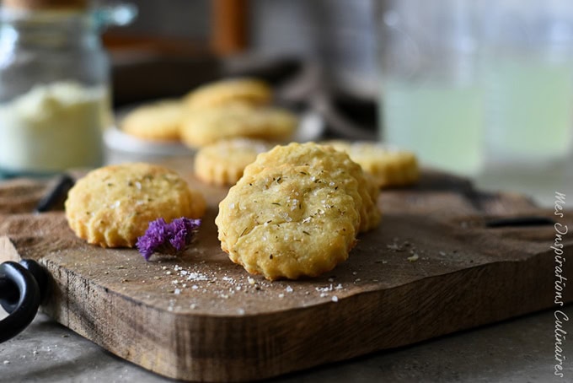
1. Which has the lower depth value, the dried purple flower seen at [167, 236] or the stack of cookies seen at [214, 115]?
dried purple flower
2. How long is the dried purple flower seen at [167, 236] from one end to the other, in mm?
26
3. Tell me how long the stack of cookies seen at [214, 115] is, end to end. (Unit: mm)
109
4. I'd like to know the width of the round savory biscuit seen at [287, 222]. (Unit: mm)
55
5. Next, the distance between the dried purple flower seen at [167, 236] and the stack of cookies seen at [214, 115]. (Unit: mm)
294
